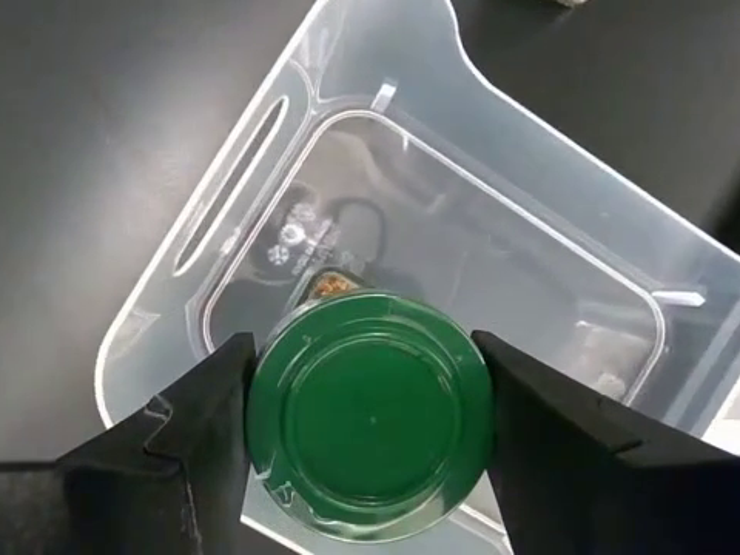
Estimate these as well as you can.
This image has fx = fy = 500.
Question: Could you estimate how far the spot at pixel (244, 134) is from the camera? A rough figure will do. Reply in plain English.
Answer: The estimated depth of the spot at pixel (244, 134) from the camera is 12 centimetres.

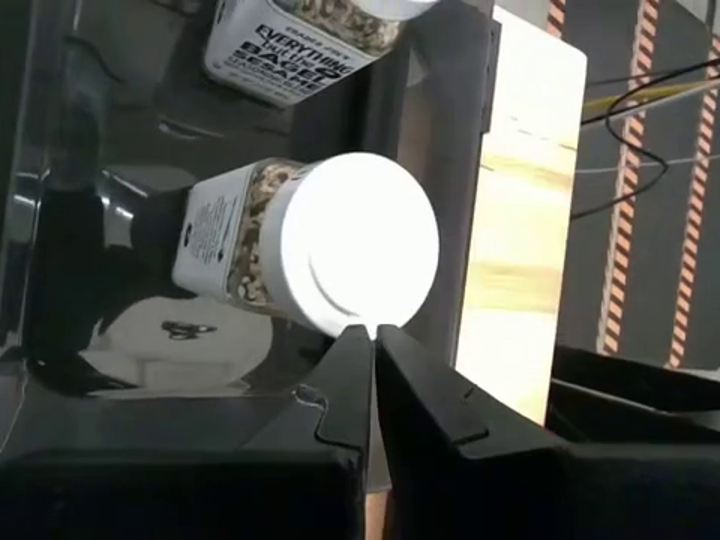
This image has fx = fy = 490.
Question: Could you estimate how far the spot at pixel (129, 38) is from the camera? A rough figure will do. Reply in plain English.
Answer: The estimated depth of the spot at pixel (129, 38) from the camera is 18 centimetres.

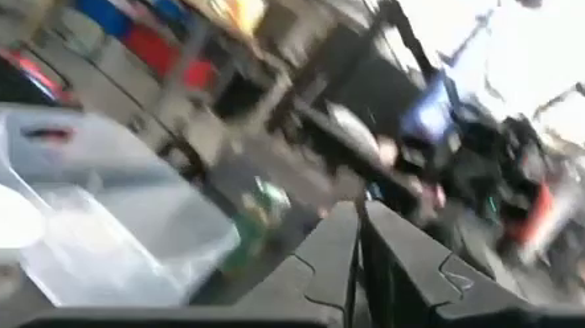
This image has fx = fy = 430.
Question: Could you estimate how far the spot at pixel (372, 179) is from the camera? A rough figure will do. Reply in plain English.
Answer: The estimated depth of the spot at pixel (372, 179) from the camera is 112 centimetres.

